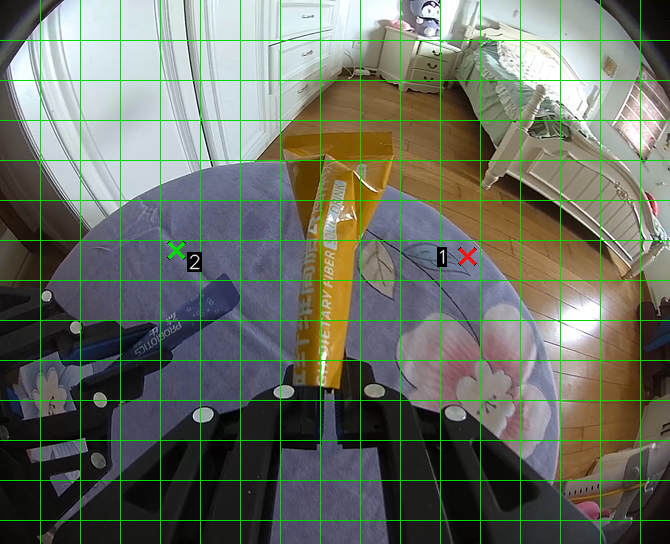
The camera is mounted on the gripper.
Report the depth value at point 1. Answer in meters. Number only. 0.213
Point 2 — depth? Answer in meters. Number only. 0.196
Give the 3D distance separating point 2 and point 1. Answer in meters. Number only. 0.262
